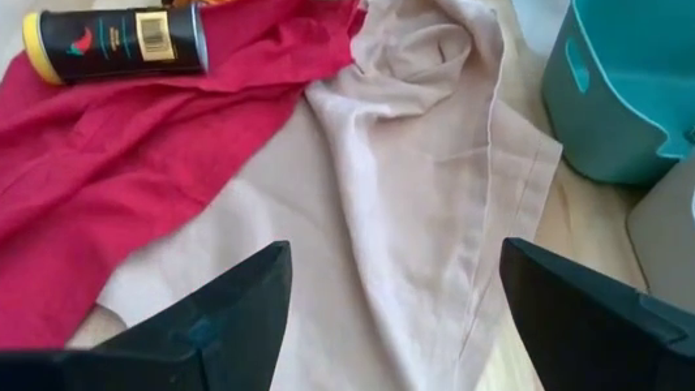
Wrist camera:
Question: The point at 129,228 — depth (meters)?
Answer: approx. 0.252 m

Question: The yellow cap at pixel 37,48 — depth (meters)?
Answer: approx. 0.274 m

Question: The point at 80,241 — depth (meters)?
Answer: approx. 0.245 m

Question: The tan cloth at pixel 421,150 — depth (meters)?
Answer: approx. 0.301 m

